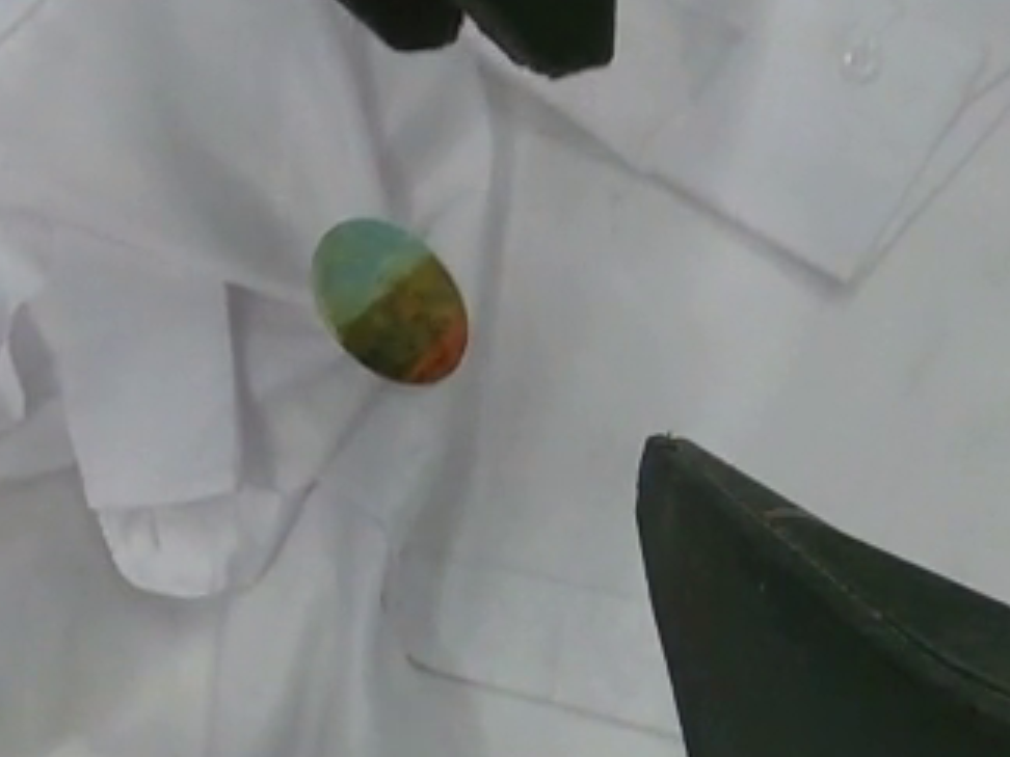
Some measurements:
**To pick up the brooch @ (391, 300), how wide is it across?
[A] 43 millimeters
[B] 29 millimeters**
[A] 43 millimeters

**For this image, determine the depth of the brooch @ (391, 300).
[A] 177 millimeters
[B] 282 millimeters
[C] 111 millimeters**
[B] 282 millimeters

